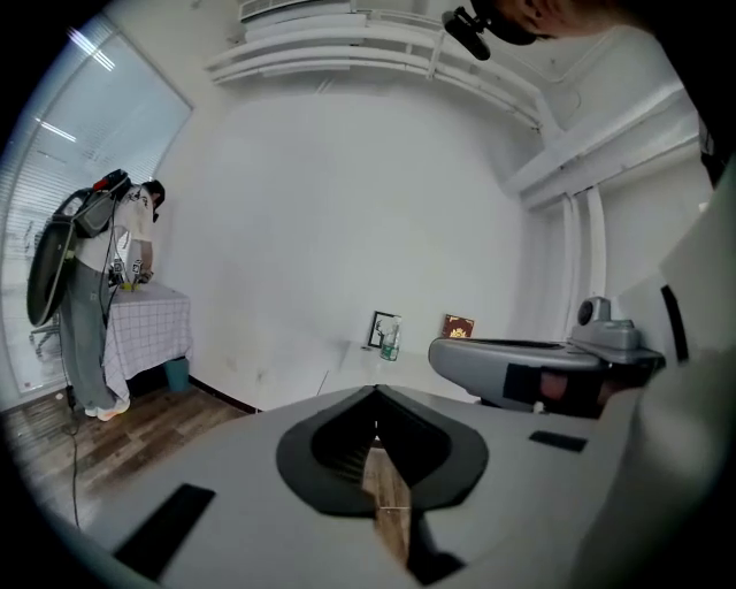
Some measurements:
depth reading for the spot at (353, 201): 95 cm
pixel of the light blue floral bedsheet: Can't see any light blue floral bedsheet
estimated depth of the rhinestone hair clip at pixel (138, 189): No rhinestone hair clip in view
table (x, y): (345, 377)
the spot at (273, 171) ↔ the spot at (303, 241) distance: 58 cm
